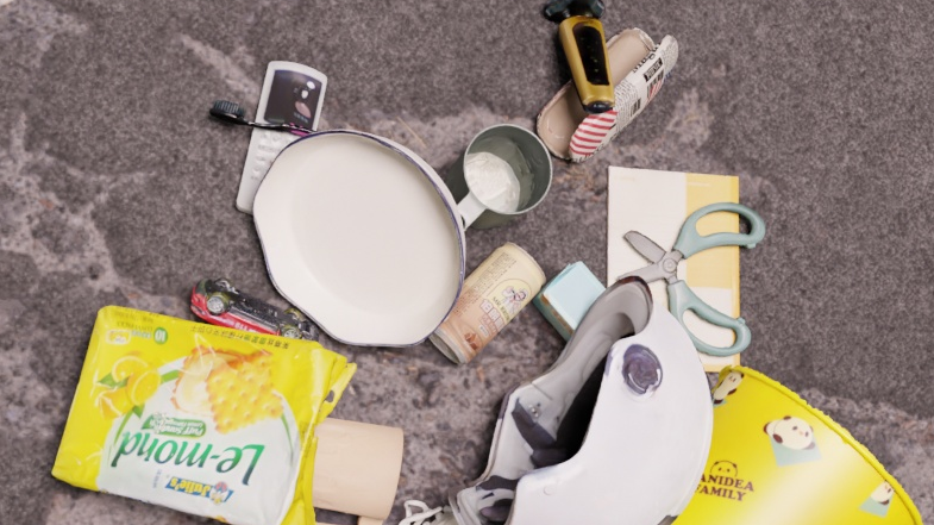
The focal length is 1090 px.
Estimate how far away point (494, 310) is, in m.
1.009
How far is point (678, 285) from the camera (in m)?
1.099
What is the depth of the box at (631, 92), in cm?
107.9
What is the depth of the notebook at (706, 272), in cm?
111.5
